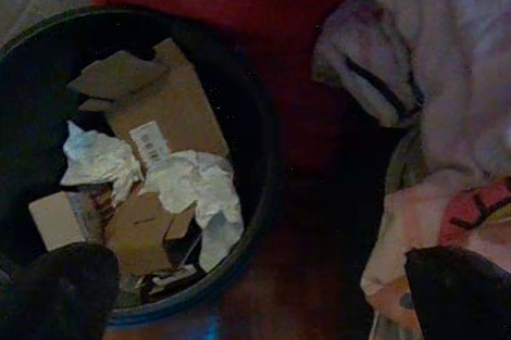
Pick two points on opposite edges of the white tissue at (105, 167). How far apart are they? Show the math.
Physical size: about 9.1 cm
Edges: (63, 150), (137, 181)
Size in pixels = sqrt((137 - 63)^2 + (181 - 150)^2) = 80 px
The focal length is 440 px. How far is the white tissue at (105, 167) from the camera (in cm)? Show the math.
Distance from the camera = focal length * physical size / size in pixels = 440 * 9.1 / 80 = 50.0 cm
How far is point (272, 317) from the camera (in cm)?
65.3
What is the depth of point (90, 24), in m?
0.418
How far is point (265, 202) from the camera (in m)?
0.401
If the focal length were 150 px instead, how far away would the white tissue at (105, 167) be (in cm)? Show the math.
Distance from the camera = focal length * physical size / size in pixels = 150 * 9.1 / 80 = 17.1 cm
